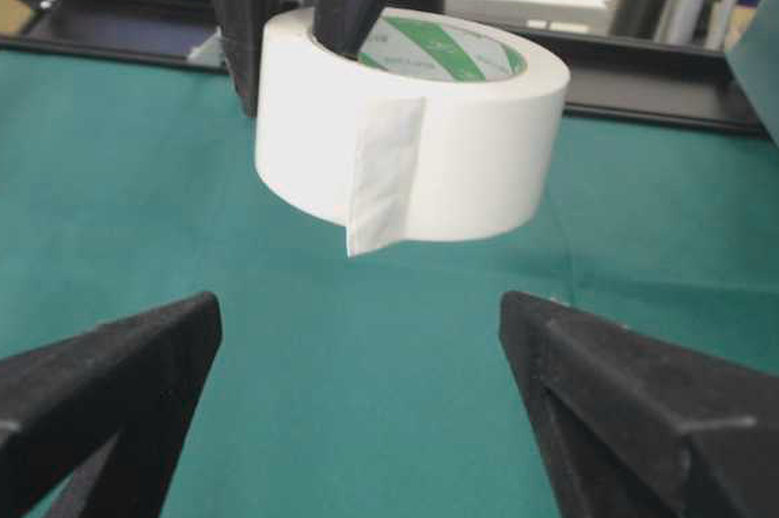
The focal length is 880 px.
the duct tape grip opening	0.103 m
